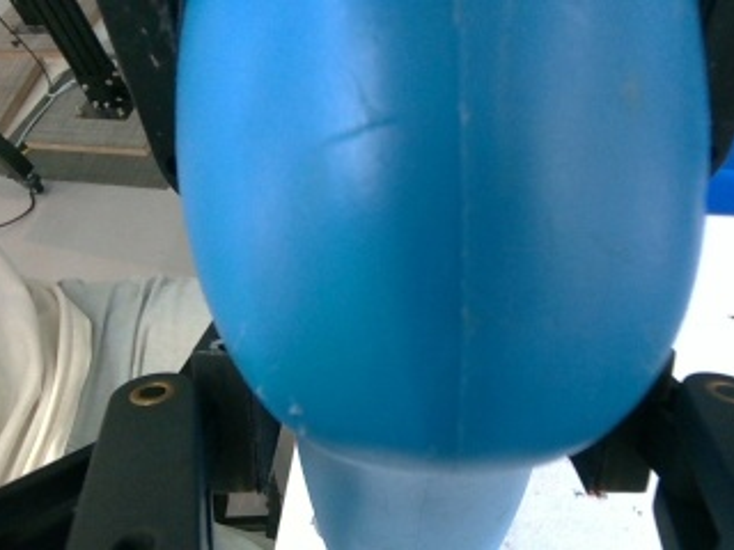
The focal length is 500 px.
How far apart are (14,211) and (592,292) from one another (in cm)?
162.4

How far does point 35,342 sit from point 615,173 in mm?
458

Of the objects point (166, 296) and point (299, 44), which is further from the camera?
point (166, 296)

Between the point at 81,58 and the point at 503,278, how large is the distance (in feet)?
5.511

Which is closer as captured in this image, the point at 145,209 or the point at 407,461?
the point at 407,461

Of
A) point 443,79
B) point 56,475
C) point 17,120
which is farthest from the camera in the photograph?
point 17,120

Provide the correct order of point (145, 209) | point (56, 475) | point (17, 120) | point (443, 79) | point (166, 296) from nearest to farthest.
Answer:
point (443, 79) < point (56, 475) < point (166, 296) < point (145, 209) < point (17, 120)

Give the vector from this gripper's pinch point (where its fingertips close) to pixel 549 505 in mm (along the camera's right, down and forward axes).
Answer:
(86, 112, 144)

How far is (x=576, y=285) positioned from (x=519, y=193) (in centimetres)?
1.2

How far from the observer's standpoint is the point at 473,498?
81mm

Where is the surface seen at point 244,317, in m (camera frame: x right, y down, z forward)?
(-0.014, 0.005, 0.056)

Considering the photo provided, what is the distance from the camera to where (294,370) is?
5.5 centimetres

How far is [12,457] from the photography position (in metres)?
0.361

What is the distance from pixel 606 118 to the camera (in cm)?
4.6

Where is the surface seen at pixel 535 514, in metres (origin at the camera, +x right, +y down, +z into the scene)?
(0.086, 0.122, 0.254)

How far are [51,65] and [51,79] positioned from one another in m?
0.091

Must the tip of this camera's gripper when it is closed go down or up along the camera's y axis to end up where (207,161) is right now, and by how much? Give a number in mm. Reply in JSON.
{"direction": "up", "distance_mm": 18}

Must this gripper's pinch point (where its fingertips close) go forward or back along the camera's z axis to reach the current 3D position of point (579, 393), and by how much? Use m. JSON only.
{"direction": "back", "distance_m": 0.056}

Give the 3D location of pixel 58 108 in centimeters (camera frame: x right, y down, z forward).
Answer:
(-96.8, -52.2, 154.1)

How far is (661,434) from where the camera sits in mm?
71

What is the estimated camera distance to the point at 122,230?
126.5cm

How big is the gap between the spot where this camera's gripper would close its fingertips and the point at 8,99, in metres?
2.014

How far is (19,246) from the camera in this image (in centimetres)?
126.2

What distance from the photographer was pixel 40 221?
51.46 inches

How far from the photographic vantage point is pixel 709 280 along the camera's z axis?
0.322 m
